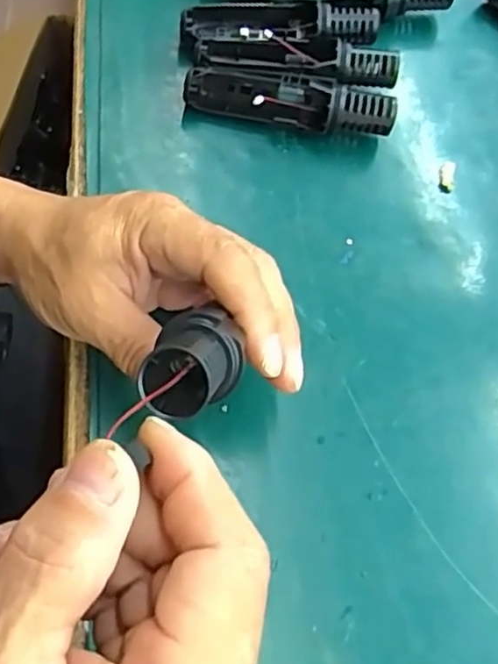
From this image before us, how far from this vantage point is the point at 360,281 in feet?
1.22

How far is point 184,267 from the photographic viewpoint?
265 mm

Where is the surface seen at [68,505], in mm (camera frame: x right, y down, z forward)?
(-44, 40, 166)

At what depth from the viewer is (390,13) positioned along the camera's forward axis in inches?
17.10

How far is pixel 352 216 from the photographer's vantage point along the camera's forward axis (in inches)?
15.12

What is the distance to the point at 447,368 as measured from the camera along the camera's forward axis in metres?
0.36

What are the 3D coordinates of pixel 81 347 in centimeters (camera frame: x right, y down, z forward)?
(-8.6, 0.6, 33.9)

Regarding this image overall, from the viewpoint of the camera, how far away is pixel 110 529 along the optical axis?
0.17 meters

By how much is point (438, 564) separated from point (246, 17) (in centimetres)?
32.2

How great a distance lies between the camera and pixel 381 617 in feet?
1.04

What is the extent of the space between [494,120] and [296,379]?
239mm

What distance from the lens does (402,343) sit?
1.186 feet

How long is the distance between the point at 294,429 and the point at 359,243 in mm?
110

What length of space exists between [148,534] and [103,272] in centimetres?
11.9

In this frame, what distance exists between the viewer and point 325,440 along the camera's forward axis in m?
0.34

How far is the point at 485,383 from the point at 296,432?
0.320 ft

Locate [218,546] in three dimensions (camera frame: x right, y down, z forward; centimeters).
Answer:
(-0.9, 4.9, 17.2)
